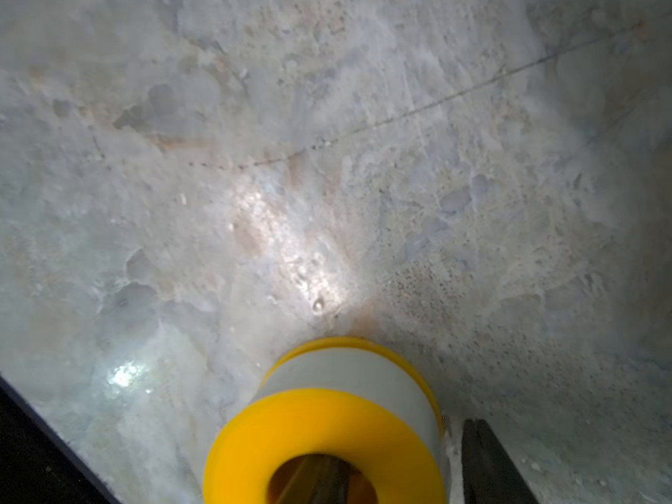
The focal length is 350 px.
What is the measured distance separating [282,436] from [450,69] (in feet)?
0.29

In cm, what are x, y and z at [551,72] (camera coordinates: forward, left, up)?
(7.5, -5.2, 4.1)

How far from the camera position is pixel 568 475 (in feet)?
0.31

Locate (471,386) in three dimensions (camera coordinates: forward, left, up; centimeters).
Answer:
(9.5, -3.9, -3.6)

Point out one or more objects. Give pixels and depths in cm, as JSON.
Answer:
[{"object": "yellow sealing tape roll", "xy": [331, 418], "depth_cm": 7.7}, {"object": "desk", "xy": [379, 151], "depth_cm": 8.8}]

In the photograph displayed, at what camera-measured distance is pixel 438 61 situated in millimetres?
81

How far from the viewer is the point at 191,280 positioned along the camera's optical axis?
0.11 meters

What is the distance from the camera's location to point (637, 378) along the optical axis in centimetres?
8.3

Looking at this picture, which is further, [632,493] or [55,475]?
[55,475]

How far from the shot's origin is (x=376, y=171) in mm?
89

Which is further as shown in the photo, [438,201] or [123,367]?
[123,367]

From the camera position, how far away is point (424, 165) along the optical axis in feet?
0.28

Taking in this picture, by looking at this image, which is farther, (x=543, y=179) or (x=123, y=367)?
(x=123, y=367)

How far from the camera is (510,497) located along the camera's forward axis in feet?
0.21

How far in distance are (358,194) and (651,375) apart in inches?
3.65

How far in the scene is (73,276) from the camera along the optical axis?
0.12 meters

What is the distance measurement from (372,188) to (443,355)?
4.8 cm

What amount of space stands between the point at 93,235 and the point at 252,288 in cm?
4.7
